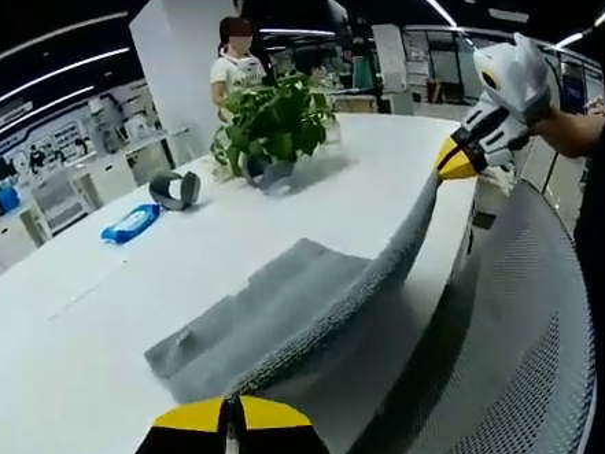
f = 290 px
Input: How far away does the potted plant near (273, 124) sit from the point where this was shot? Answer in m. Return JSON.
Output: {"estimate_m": 0.762}
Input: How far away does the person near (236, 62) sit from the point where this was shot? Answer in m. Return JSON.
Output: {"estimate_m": 1.608}
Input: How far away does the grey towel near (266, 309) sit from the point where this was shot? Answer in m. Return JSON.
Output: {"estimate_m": 0.398}
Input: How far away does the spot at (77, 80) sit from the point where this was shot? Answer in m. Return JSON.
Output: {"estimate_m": 3.922}
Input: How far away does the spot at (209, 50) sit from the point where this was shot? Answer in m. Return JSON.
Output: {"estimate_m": 3.001}
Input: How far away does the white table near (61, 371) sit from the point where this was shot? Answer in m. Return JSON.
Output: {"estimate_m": 0.297}
